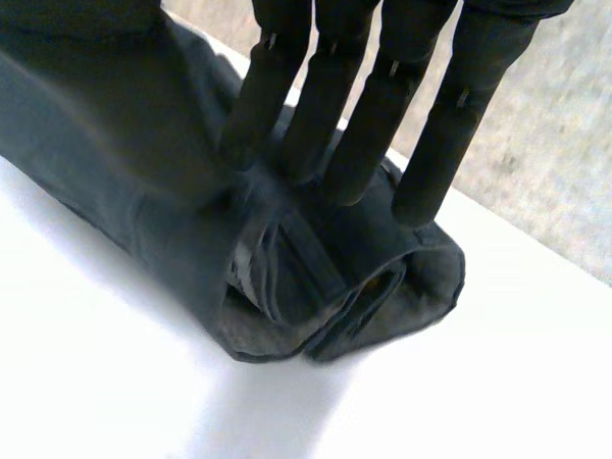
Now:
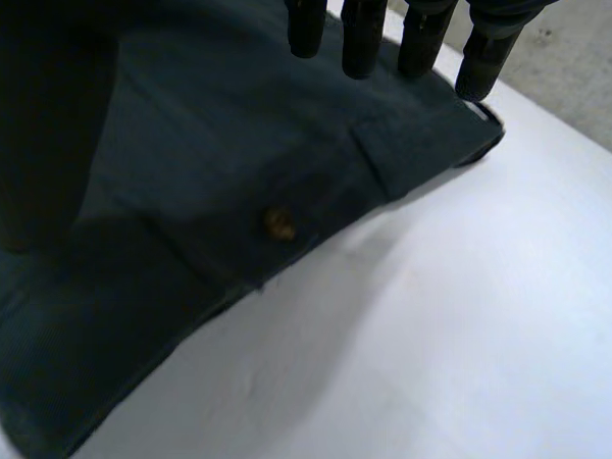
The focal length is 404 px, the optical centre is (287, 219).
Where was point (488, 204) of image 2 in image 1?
[476, 372]
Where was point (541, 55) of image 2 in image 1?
[508, 180]
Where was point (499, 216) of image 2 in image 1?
[490, 388]
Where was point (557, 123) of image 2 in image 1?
[532, 247]
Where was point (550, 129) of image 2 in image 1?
[526, 255]
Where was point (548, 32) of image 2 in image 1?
[512, 160]
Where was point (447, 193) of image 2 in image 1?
[432, 364]
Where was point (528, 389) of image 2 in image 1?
out of view
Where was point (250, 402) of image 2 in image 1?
out of view
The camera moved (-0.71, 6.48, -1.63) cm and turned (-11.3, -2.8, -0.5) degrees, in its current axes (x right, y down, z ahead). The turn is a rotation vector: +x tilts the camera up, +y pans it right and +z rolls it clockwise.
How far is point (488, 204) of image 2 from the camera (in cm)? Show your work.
In image 1: (476, 372)
Lens distortion: small
With the camera's turn undone = (476, 372) rotated by (11.3, 2.8, 0.5) degrees = (489, 290)
Parallax in y = 290 − 204 = 86 px
Pixels from centre = 290 − 219 = 71 px
Depth = (focal length × move down − pixels from centre × move ahead) ÷ parallax = (404 × 6.48 − 71 × (-1.63)) ÷ 86 = (2617.92 − (-115.73)) ÷ 86 = 2733.65 ÷ 86 = 31.8 cm
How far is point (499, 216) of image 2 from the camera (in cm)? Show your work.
In image 1: (490, 388)
Lens distortion: small
With the camera's turn undone = (490, 388) rotated by (11.3, 2.8, 0.5) degrees = (501, 305)
Parallax in y = 305 − 216 = 89 px
Pixels from centre = 305 − 219 = 86 px
Depth = (focal length × move down − pixels from centre × move ahead) ÷ parallax = (404 × 6.48 − 86 × (-1.63)) ÷ 89 = (2617.92 − (-140.18)) ÷ 89 = 2758.1 ÷ 89 = 31.0 cm
